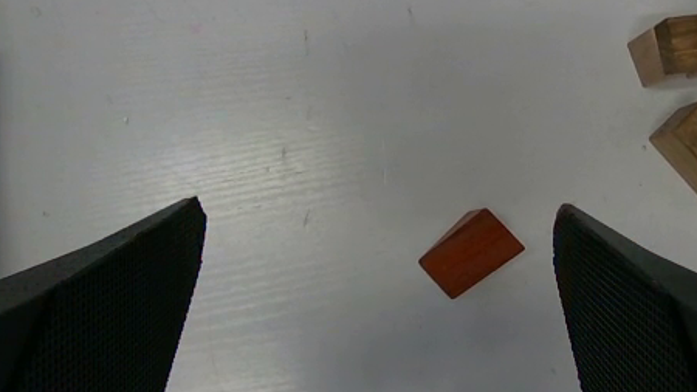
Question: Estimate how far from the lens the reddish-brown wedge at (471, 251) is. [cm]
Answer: Roughly 32.5 cm.

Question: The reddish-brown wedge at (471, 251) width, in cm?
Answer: Looks like 3.2 cm.

